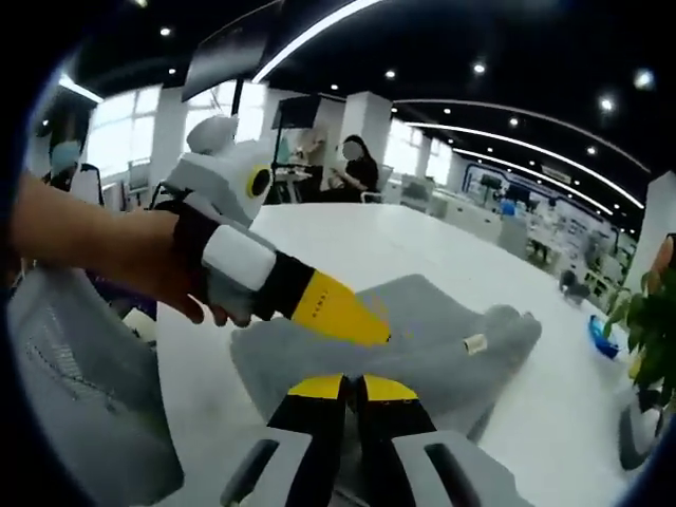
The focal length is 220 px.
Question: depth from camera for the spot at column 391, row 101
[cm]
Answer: 355.7 centimeters

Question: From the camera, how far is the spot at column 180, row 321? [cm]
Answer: 22.9 centimeters

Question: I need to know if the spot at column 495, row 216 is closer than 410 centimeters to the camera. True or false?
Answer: True

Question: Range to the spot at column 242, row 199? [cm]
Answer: 13.3 centimeters

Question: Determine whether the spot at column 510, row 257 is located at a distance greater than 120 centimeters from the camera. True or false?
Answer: False

